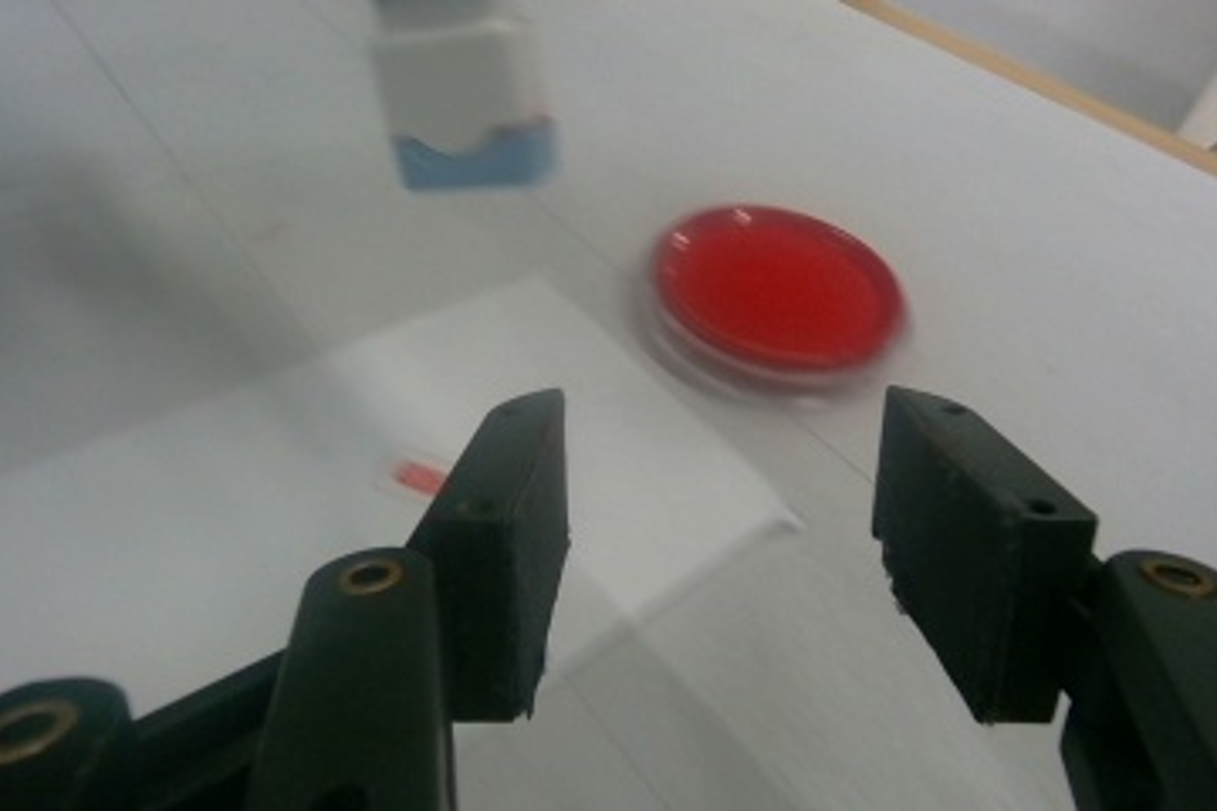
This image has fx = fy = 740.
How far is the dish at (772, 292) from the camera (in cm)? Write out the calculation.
True size ~ 7.3 cm
Opposite edges: (658, 251), (897, 337)
Size in the image = sqrt((897 - 658)**2 + (337 - 251)**2) = 254 px
Depth = focal length * true size / size in the image = 740 * 7.3 / 254 = 21.3 cm
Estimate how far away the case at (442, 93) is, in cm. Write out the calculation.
True size ~ 2.6 cm
Opposite edges: (378, 97), (544, 88)
Size in the image = sqrt((544 - 378)**2 + (97 - 88)**2) = 166 px
Depth = focal length * true size / size in the image = 740 * 2.6 / 166 = 11.6 cm
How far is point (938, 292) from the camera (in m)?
0.250
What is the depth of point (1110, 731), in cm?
6.4
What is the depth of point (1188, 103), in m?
1.405
